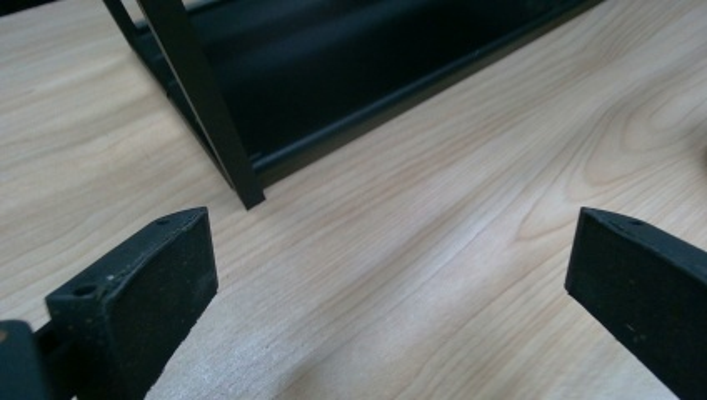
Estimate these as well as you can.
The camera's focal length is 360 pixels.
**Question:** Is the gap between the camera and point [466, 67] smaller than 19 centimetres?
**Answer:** no

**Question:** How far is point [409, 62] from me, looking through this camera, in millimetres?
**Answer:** approximately 323 millimetres

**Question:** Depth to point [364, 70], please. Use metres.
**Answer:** approximately 0.32 metres

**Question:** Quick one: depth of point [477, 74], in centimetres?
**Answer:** approximately 33 centimetres

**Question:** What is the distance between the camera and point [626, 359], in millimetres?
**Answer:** approximately 173 millimetres

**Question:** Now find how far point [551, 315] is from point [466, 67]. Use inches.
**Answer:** approximately 9 inches

